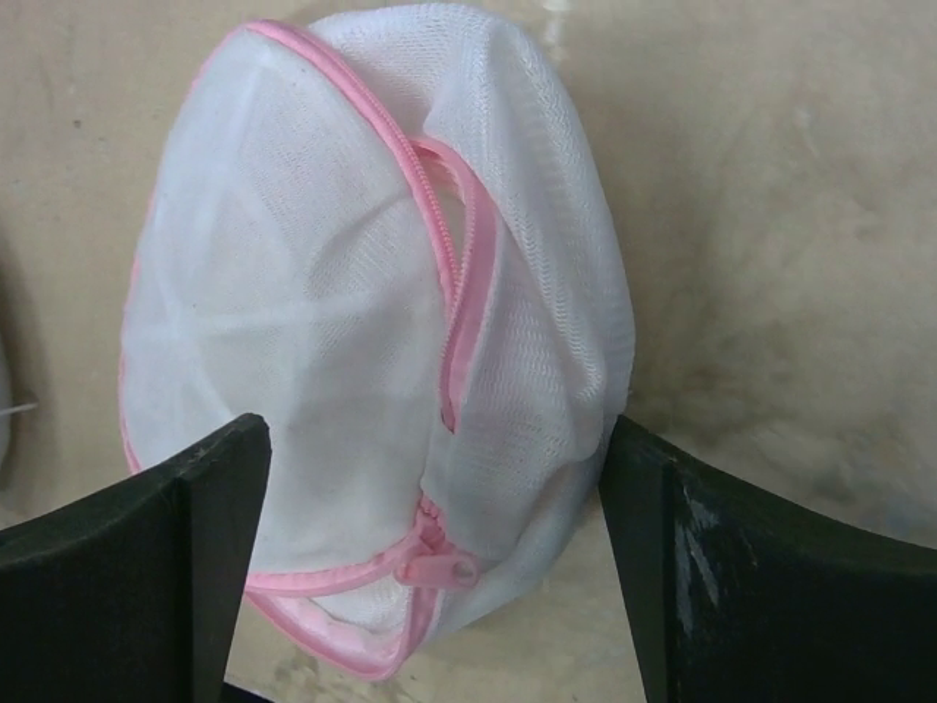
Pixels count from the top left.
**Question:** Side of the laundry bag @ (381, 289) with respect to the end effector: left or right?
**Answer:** left

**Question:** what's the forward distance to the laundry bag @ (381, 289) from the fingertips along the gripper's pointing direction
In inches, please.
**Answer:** 0.8

